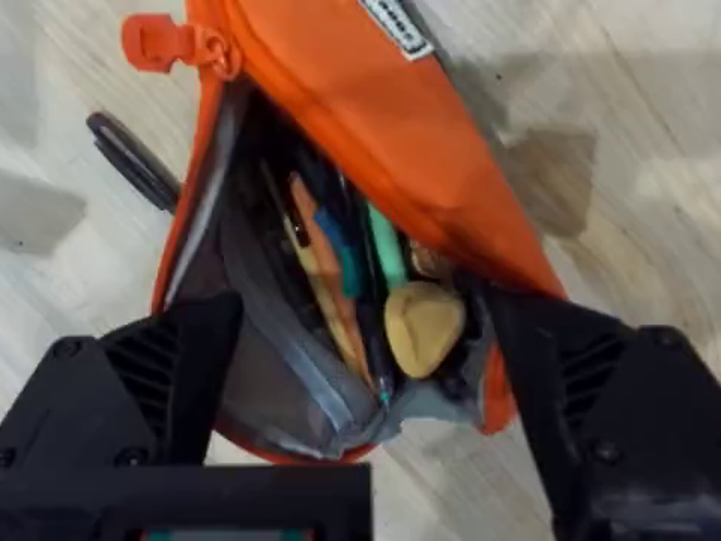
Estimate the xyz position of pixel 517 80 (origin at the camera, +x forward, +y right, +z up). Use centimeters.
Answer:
(23.0, 6.6, 8.0)

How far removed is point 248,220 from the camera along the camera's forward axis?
23.6 cm

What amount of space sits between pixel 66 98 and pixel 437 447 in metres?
0.261

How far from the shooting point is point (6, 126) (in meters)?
0.288

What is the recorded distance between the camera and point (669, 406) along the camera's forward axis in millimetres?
119

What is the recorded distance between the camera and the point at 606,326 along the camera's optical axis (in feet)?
0.486

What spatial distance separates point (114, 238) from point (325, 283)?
0.130 m

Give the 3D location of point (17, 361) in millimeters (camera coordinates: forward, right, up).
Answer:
(335, -208, -55)

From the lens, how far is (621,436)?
0.113 meters

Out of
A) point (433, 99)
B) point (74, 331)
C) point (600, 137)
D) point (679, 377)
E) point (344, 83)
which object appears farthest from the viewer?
point (74, 331)

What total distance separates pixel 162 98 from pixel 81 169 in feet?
0.202

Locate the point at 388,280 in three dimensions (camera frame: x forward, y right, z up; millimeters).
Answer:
(232, 12, -4)

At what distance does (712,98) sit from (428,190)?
0.135 m

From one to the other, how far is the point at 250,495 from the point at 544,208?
0.191 m

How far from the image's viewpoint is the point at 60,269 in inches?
12.11

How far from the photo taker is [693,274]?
23.8 cm

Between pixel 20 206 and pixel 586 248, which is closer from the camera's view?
pixel 586 248

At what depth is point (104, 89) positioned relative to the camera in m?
0.270

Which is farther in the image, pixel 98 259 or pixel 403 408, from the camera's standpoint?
pixel 98 259

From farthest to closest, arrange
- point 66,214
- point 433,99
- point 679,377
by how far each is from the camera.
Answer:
point 66,214, point 433,99, point 679,377

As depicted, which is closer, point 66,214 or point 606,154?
point 606,154

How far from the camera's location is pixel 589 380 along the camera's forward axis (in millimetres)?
134

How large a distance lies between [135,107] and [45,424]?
0.195 m
